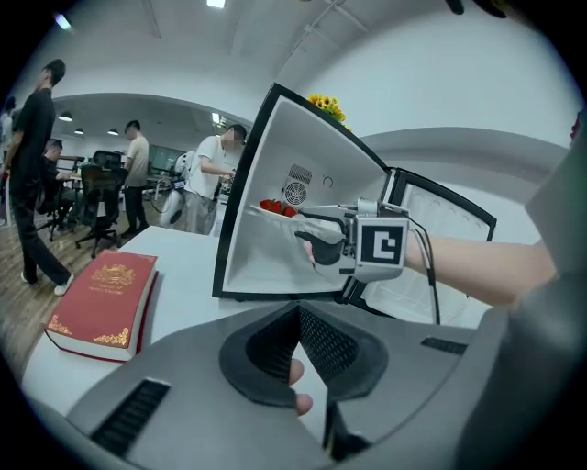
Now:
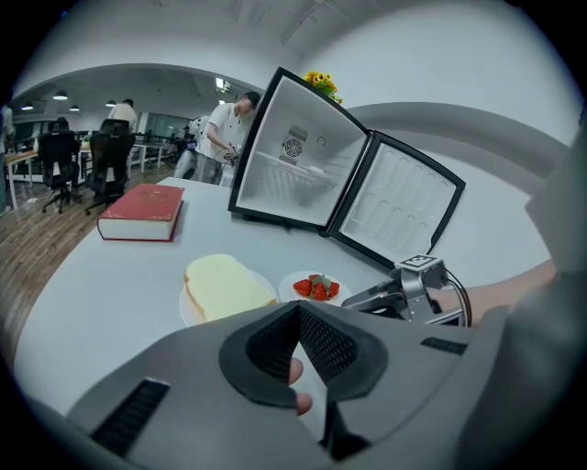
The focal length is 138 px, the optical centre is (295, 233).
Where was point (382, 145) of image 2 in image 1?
[408, 186]
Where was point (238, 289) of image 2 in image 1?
out of view
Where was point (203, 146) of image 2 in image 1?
[194, 183]
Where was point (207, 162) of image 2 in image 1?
[201, 199]
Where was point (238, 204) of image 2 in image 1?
[225, 287]
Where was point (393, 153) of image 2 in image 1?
[422, 196]
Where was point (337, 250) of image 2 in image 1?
hidden
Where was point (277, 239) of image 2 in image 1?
hidden
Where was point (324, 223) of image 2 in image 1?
[339, 288]
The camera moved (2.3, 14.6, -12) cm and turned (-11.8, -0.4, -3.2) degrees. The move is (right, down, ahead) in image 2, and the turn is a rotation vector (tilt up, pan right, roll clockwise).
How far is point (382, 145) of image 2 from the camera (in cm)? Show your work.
Match in image 1: (408, 186)
Lens distortion: too large to triangulate
Depth by eye ≈ 41.6 cm
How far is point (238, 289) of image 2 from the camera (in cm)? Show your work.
Match in image 1: out of view, so can't triangulate
Depth by eye ≈ 19.0 cm
